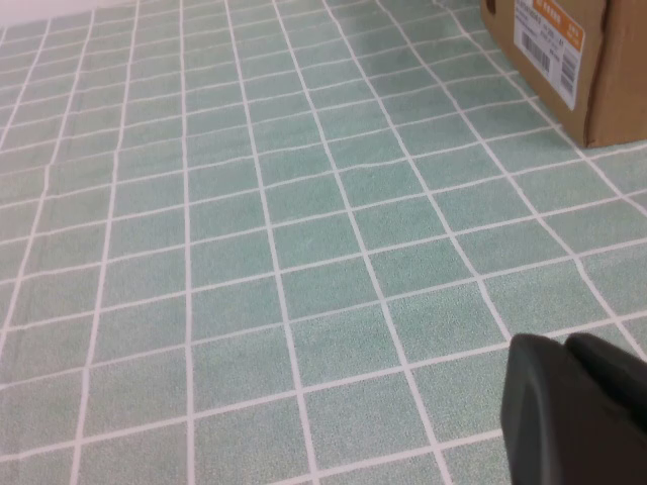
Need depth of pixel (159, 178) from the camera. [metres] Round it. Format: JSON Answer: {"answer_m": 0.41}
Need depth of pixel (438, 333) from the camera. [metres] Round it. Format: JSON Answer: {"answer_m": 0.28}
Need depth of pixel (300, 288) from the camera. [metres] Round it. Format: JSON Answer: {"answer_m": 0.31}
Need depth of pixel (259, 141) from the camera. [metres] Round it. Format: JSON Answer: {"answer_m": 0.43}
Need depth of pixel (487, 234) from the camera. [metres] Round it. Format: JSON Answer: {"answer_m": 0.32}
Need depth of pixel (557, 363) from the camera. [metres] Round it. Format: JSON Answer: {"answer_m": 0.10}
Depth to pixel (565, 330), please. [metres] Round it. Format: JSON Answer: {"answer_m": 0.27}
